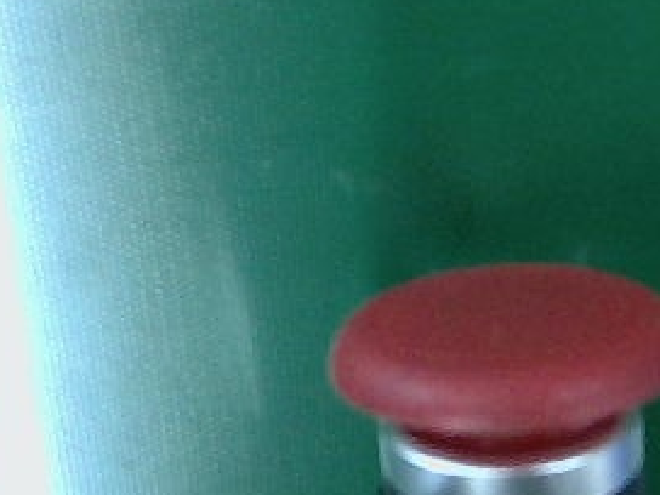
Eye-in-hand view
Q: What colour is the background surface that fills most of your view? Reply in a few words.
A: Dark green, paler at left
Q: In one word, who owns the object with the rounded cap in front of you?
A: Unknown
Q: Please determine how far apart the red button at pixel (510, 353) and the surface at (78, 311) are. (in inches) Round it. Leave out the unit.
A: 3
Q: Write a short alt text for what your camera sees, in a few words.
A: Close-up of a mushroom-shaped red button
